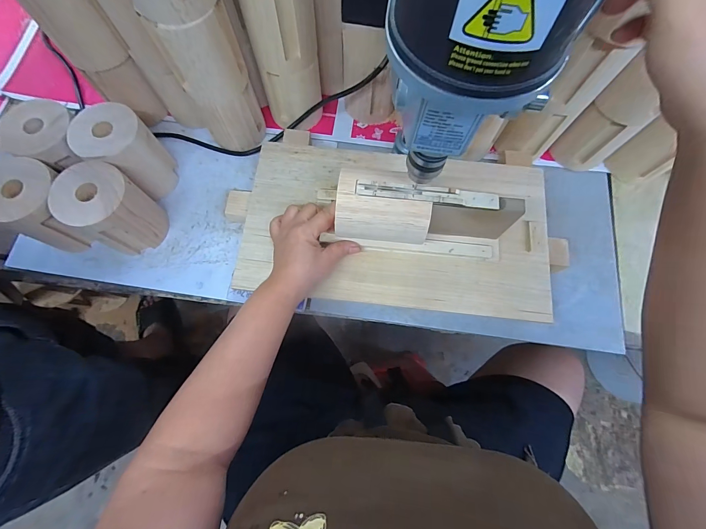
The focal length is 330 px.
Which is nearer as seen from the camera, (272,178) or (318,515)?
(318,515)

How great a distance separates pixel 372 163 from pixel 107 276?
38.2cm

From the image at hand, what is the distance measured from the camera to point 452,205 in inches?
13.48

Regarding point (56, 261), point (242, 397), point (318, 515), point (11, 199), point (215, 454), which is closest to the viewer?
point (318, 515)

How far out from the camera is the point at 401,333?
1.039 meters

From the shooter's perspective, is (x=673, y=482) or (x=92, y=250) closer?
(x=673, y=482)

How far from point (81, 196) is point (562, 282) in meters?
0.590

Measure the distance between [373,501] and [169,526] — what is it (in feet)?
0.484

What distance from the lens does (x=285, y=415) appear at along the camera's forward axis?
44.3 centimetres

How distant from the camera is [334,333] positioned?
112.1cm

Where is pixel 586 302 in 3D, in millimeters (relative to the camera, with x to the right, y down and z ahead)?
(309, 50, 435)

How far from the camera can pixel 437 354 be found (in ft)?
3.545

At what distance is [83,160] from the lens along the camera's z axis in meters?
0.379

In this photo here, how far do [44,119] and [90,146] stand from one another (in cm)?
6.8

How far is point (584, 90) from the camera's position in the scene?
360mm

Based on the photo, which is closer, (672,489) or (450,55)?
(450,55)

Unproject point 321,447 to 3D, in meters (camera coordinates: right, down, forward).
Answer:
(-0.022, 0.133, 0.241)

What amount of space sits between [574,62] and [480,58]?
0.281 meters

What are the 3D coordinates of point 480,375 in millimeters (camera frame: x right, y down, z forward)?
(219, 190, 565)

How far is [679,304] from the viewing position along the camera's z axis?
202 mm

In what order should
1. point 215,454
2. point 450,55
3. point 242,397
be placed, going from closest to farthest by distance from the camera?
point 450,55
point 215,454
point 242,397

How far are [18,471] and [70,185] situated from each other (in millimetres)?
291

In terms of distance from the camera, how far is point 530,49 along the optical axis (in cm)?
14.1
